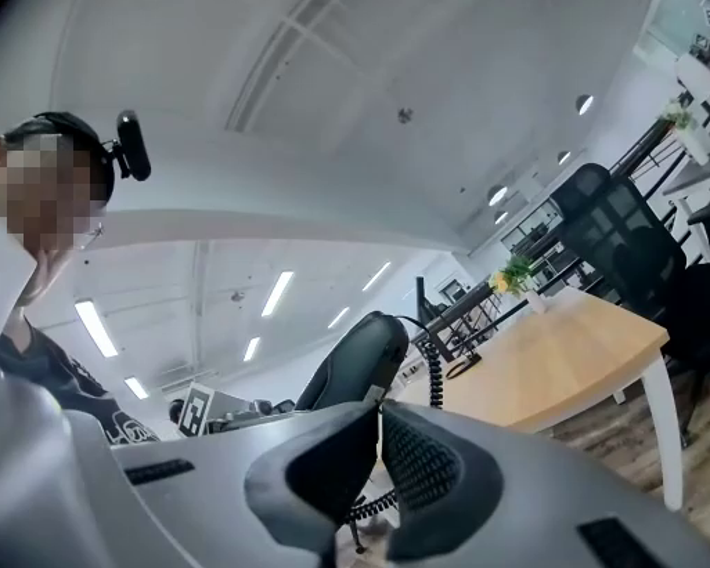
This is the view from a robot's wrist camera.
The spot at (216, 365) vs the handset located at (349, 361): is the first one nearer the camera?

no

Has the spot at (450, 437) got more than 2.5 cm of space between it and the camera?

yes

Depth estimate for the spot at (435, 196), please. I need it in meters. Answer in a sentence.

The spot at (435, 196) has a depth from the camera of 3.965 m.

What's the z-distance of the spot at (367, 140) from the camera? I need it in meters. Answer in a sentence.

The spot at (367, 140) sits 2.495 m from the camera.

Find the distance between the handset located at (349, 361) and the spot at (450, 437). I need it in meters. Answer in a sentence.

The estimated distance from the spot at (450, 437) to the handset located at (349, 361) is 0.117 m.

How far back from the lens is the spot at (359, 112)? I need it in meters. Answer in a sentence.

In this image, the depth of the spot at (359, 112) is roughly 2.136 m.

